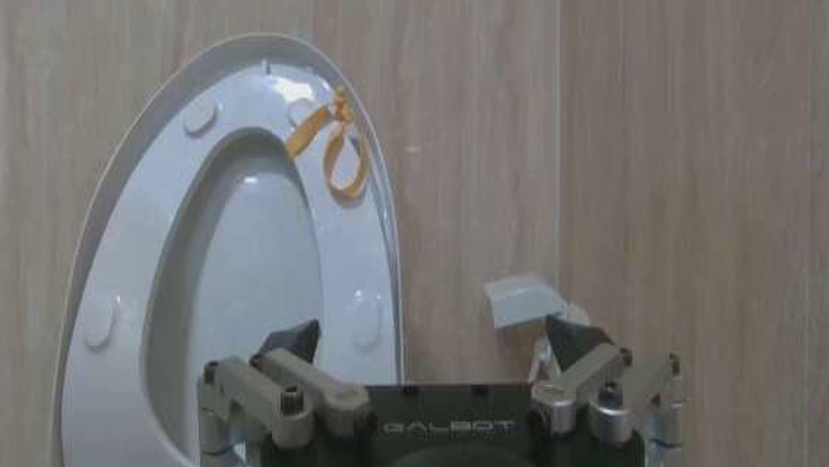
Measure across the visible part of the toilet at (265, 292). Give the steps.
Real span ≈ 38.4 cm
Edge pixels: (71, 274), (399, 305)
Span in the image = √((399 − 71)² + (305 − 274)²) = 329 px
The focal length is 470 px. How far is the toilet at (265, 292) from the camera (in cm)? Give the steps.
Depth = focal length × real span / span in the image = 470 × 38.4 / 329 = 54.9 cm
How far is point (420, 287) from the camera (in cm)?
83.8
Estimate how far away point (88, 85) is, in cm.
84.5
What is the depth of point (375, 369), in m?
0.506
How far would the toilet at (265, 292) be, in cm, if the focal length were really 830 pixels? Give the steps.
Depth = focal length × real span / span in the image = 830 × 38.4 / 329 = 96.9 cm
